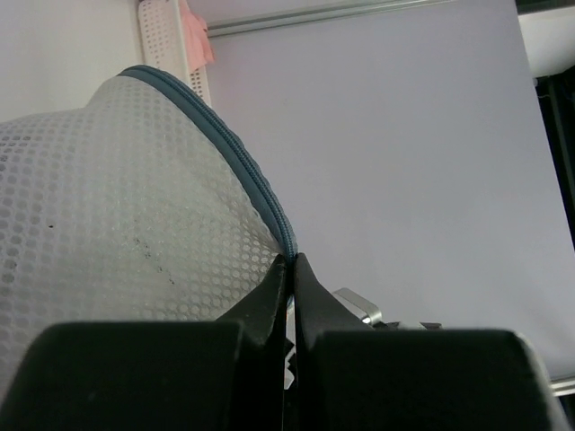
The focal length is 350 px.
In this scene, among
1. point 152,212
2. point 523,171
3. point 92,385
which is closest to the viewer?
point 92,385

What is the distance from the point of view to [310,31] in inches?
35.18

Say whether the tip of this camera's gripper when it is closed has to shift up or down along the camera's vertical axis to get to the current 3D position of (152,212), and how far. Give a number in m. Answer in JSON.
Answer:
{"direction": "up", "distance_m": 0.020}

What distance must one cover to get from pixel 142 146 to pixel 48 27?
374mm

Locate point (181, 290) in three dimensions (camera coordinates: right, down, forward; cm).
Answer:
(-4.2, 2.8, 13.3)

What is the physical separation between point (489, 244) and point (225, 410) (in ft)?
3.113

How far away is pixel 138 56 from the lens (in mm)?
664

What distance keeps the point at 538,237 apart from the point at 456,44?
51.7 cm

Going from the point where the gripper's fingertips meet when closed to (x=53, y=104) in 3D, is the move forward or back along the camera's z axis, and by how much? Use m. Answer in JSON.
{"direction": "forward", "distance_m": 0.218}

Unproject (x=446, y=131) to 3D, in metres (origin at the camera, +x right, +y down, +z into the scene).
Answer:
(0.381, -0.211, 0.863)

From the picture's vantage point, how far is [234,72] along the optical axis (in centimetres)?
89.5

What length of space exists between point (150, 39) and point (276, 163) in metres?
0.375

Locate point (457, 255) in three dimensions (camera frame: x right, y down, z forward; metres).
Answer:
(0.400, 0.093, 0.849)

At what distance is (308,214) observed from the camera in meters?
0.866

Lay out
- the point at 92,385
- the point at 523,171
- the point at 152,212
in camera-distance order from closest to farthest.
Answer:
the point at 92,385, the point at 152,212, the point at 523,171

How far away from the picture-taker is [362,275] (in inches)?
33.65

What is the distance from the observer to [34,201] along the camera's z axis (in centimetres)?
12.0

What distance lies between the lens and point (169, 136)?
140mm

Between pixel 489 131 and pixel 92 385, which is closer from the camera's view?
pixel 92 385

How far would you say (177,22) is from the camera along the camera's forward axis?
0.659 metres

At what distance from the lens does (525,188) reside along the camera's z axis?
851mm

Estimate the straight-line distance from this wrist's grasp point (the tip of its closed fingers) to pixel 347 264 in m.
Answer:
0.727

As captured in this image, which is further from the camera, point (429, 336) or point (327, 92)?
point (327, 92)

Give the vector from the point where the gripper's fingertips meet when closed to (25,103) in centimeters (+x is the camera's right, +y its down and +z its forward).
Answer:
(-24.8, -12.5, 17.6)

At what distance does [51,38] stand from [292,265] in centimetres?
43.0

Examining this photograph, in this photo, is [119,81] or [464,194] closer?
[119,81]
